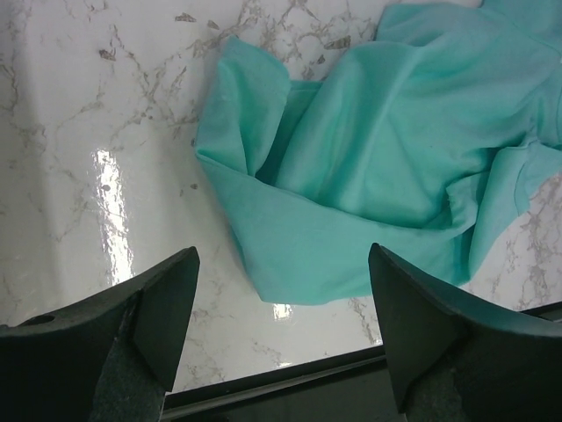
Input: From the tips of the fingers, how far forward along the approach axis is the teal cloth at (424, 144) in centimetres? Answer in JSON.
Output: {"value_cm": 16.5}
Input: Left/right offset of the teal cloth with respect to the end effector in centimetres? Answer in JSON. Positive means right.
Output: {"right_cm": 12.8}
